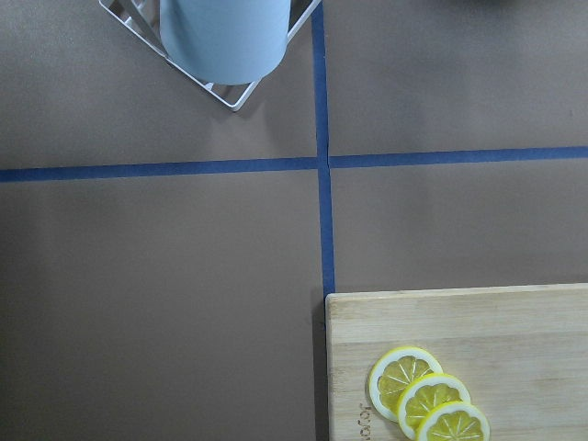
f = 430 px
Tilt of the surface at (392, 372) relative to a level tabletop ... 5 deg
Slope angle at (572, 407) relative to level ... 2 deg
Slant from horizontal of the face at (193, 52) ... 64 deg
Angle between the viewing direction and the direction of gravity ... 2 deg
